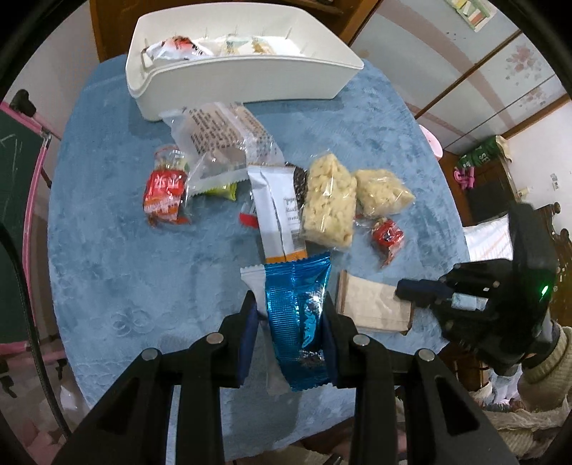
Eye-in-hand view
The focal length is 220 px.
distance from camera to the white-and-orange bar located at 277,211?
roughly 19.1 cm
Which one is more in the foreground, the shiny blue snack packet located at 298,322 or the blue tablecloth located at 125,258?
the shiny blue snack packet
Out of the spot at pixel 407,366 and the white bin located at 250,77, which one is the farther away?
the white bin located at 250,77
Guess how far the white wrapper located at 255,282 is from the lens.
roughly 10.7 cm
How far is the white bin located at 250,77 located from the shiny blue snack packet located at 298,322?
roughly 25.4 cm
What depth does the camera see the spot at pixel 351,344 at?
roughly 7.3 cm
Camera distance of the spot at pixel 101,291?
roughly 15.7 cm
